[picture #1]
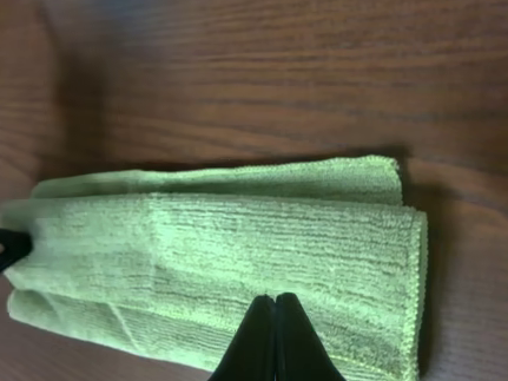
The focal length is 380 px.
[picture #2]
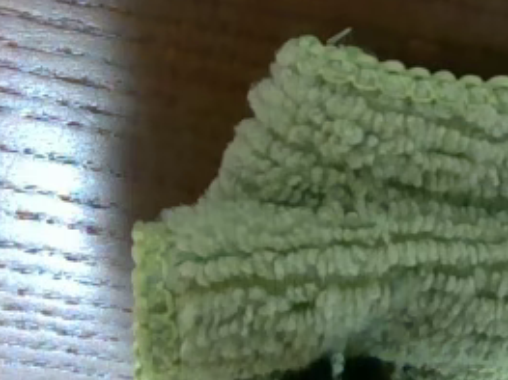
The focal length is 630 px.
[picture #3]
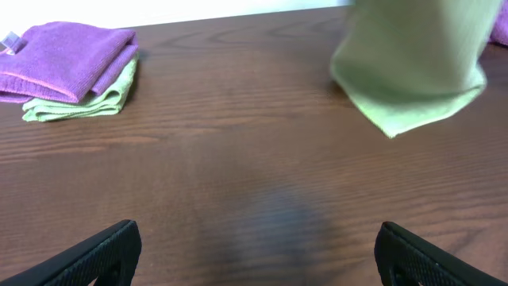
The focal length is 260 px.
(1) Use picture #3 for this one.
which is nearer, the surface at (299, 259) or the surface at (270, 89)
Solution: the surface at (299, 259)
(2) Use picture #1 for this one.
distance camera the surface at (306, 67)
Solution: 209 mm
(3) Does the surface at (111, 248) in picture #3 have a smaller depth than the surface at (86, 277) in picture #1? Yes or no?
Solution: yes
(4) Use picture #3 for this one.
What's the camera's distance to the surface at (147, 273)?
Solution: 208 mm
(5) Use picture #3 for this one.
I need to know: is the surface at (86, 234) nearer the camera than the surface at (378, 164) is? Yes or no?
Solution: yes
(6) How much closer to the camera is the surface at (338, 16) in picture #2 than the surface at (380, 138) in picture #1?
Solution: 112 mm
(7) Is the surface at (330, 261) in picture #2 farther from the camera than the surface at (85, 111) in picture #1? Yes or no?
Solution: no
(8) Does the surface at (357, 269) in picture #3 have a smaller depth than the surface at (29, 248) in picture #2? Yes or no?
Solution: no
